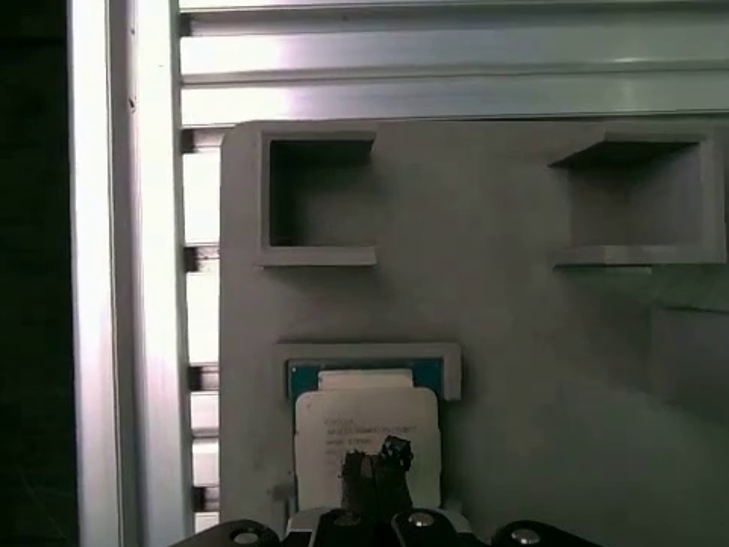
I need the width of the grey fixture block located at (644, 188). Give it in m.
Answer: 0.047
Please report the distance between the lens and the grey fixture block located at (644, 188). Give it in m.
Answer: 0.188
